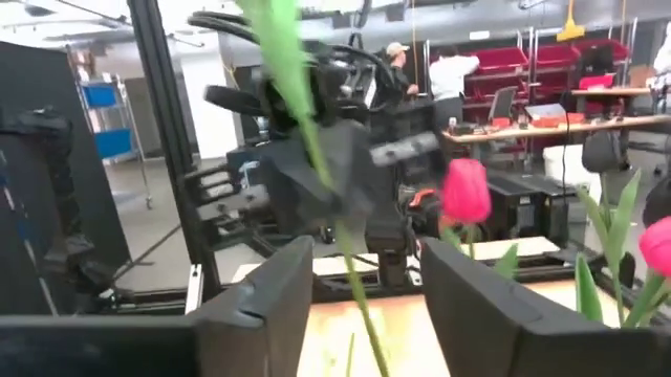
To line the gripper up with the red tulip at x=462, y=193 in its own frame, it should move 7.8 cm right and 3.1 cm down.
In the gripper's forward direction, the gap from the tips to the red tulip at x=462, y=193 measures 12.8 cm.
